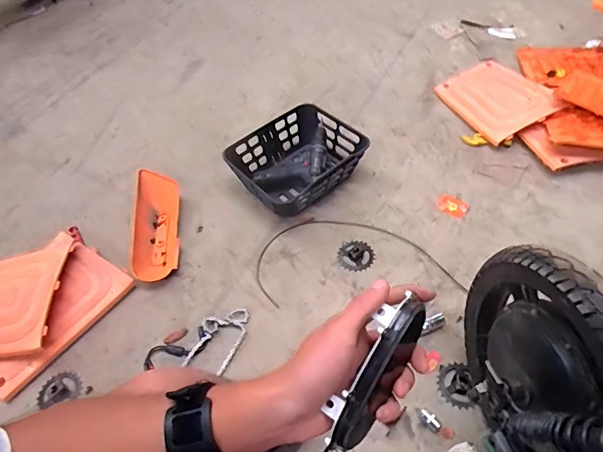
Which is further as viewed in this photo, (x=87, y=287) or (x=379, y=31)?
(x=379, y=31)

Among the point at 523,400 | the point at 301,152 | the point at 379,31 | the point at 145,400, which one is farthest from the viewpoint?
the point at 379,31

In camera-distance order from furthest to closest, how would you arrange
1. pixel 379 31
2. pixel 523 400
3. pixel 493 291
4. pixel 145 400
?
1. pixel 379 31
2. pixel 493 291
3. pixel 523 400
4. pixel 145 400

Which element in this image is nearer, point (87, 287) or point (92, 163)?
point (87, 287)

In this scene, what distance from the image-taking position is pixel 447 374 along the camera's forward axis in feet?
2.727

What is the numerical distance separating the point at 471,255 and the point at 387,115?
56.6cm

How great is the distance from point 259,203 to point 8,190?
76.0cm

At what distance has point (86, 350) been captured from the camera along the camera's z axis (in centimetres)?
90.5

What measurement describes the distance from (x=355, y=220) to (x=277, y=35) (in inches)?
38.55

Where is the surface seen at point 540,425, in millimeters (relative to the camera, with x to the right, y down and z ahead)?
(267, 223, 475)

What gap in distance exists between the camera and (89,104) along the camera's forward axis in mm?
1514

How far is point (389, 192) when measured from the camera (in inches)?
45.01

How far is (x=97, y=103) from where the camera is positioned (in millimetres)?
1518

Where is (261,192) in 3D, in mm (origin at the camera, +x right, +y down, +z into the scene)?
(-101, -84, 1077)

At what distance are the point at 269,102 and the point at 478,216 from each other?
775 mm

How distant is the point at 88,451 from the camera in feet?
1.043

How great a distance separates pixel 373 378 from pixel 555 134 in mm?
1098

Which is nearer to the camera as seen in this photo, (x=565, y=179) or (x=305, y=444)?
(x=305, y=444)

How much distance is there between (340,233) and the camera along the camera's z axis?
106.9cm

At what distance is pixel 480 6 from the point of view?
5.676 ft

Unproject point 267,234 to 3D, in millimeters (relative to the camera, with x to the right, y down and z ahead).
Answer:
(-86, 21, 1079)

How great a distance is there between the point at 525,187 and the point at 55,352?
1.186 metres

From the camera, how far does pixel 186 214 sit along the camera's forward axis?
1.133 meters
